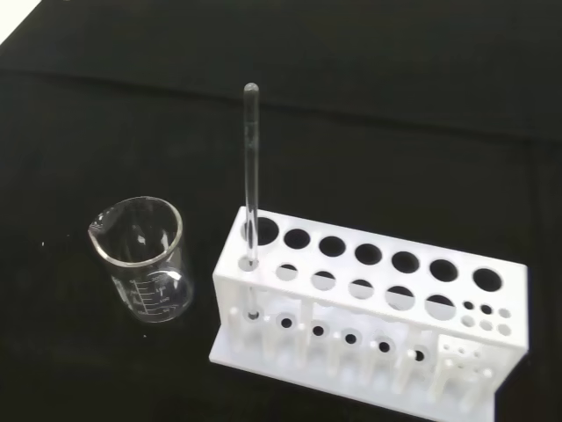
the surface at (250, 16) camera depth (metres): 0.79
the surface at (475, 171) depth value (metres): 0.59
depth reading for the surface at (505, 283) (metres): 0.40
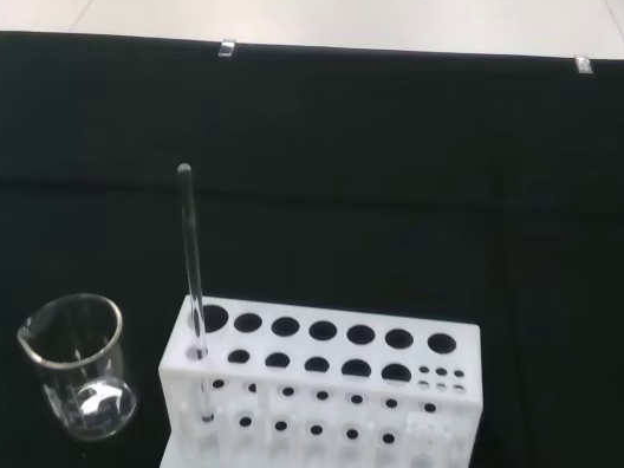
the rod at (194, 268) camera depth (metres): 0.48
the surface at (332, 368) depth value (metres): 0.51
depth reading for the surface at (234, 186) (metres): 0.81
